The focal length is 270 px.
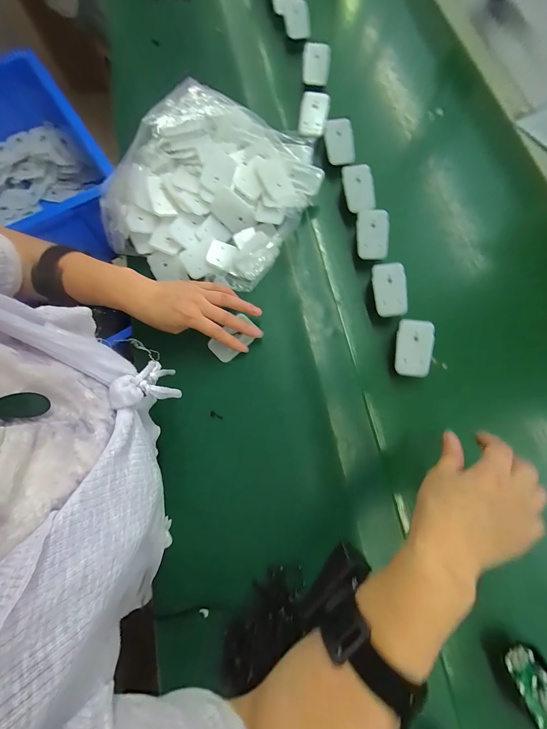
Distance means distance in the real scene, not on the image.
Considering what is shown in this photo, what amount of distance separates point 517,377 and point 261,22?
84.5cm

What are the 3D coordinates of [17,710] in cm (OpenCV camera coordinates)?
(-11.1, 15.0, 11.6)

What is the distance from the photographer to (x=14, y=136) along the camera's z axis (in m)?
0.52

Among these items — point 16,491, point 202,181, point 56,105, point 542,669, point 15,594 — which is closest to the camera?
point 15,594

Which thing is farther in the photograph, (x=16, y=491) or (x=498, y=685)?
(x=498, y=685)

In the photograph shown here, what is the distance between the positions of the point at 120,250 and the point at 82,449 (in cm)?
33.6

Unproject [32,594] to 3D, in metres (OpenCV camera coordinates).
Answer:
(-0.121, 0.116, 0.134)

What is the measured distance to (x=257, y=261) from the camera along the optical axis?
0.39 metres

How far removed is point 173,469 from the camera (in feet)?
1.12

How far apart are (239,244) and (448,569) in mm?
424

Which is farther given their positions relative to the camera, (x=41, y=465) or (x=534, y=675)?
(x=534, y=675)

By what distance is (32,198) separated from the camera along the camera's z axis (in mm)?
547

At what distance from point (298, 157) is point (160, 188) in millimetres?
213

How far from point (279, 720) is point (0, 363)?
319 millimetres

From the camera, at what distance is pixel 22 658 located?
0.12m

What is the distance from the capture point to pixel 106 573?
0.17 m

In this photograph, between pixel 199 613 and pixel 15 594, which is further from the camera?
pixel 199 613

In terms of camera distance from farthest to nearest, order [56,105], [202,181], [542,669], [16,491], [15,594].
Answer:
[56,105] → [202,181] → [542,669] → [16,491] → [15,594]

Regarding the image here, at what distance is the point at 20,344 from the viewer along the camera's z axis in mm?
198

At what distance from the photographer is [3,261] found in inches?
11.20

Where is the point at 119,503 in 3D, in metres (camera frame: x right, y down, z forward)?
(-0.111, 0.100, 0.193)

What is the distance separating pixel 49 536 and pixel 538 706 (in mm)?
444

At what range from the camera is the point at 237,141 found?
43.8 centimetres
